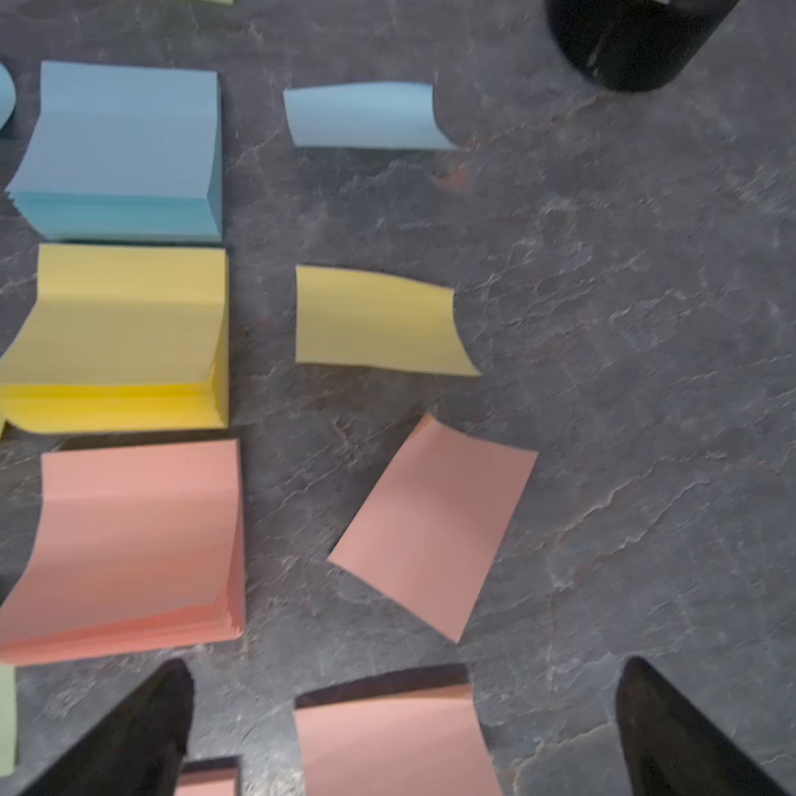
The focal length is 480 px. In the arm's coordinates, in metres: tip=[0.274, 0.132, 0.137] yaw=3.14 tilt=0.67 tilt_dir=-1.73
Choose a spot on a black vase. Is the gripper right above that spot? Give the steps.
Black vase: pixel (628, 41)
Where the gripper would land: (368, 595)
Gap right in the image ≈ 0.126 m
Gap up in the image ≈ 0.256 m
Image right, in the arm's axes = (cos(yaw), sin(yaw)) = (cos(3.14), sin(3.14)) = (-1.000, 0.002)
Image up, in the arm's axes = (-sin(yaw), cos(yaw)) = (-0.002, -1.000)
Move = gap right · image right + gap up · image up = 0.126 · (-1.000, 0.002) + 0.256 · (-0.002, -1.000) = (-0.127, -0.256) m
Goal = tip + move = (0.274, 0.132) + (-0.127, -0.256) = (0.147, -0.124) m
Length of the move = √((-0.127)² + (-0.256)²) = 0.286 m
Lined up (within 0.02 m)? 0.286 ≥ 0.02, so no
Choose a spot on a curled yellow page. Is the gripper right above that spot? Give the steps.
Curled yellow page: pixel (370, 318)
Where the gripper would land: (368, 595)
Gap right in the image ≈ -0.002 m
Gap up in the image ≈ 0.119 m
Image right, in the arm's axes = (cos(yaw), sin(yaw)) = (cos(3.14), sin(3.14)) = (-1.000, 0.002)
Image up, in the arm's axes = (-sin(yaw), cos(yaw)) = (-0.002, -1.000)
Move = gap right · image right + gap up · image up = -0.002 · (-1.000, 0.002) + 0.119 · (-0.002, -1.000) = (0.002, -0.119) m
Goal = tip + move = (0.274, 0.132) + (0.002, -0.119) = (0.276, 0.013) m
Length of the move = √(0.002² + (-0.119)²) = 0.119 m
Lined up (within 0.02 m)? 0.119 ≥ 0.02, so no
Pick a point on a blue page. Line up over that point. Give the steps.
Blue page: pixel (379, 115)
Where the gripper would land: (368, 595)
Gap right in the image ≈ 0.001 m
Gap up in the image ≈ 0.222 m
Image right, in the arm's axes = (cos(yaw), sin(yaw)) = (cos(3.14), sin(3.14)) = (-1.000, 0.002)
Image up, in the arm's axes = (-sin(yaw), cos(yaw)) = (-0.002, -1.000)
Move = gap right · image right + gap up · image up = 0.001 · (-1.000, 0.002) + 0.222 · (-0.002, -1.000) = (-0.001, -0.222) m
Goal = tip + move = (0.274, 0.132) + (-0.001, -0.222) = (0.273, -0.090) m
Length of the move = √((-0.001)² + (-0.222)²) = 0.222 m
Lined up before moving (within 0.02 m)? 0.222 ≥ 0.02, so no
